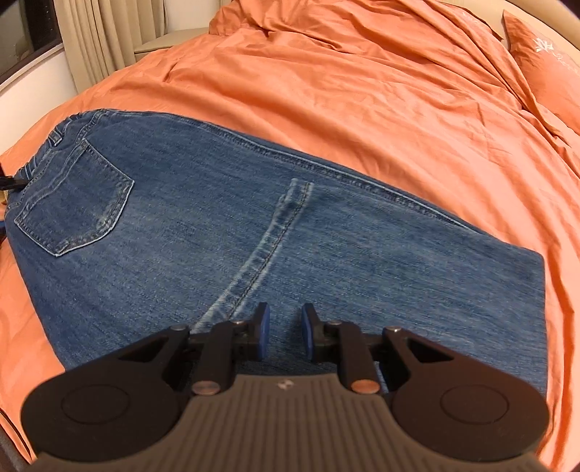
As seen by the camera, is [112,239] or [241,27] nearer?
[112,239]

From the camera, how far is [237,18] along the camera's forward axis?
62.0 cm

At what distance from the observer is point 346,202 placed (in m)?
0.224

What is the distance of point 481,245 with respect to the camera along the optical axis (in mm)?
200

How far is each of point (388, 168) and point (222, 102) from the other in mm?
223

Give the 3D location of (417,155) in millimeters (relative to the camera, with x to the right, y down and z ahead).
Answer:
(149, -103, 277)

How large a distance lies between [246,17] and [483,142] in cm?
75.1

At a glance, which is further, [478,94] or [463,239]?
[478,94]

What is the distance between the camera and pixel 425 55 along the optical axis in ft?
1.519

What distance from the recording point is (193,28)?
106.6cm

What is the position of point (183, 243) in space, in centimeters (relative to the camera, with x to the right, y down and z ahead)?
(-8.4, 0.0, 20.1)

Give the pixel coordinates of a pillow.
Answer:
(544, 62)

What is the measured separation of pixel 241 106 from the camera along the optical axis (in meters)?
0.317

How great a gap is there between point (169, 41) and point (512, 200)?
4.671 ft

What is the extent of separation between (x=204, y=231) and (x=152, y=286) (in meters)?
0.062

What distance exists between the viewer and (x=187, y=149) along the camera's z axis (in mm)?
254

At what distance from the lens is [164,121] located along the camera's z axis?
26.7 centimetres

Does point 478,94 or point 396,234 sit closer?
point 396,234
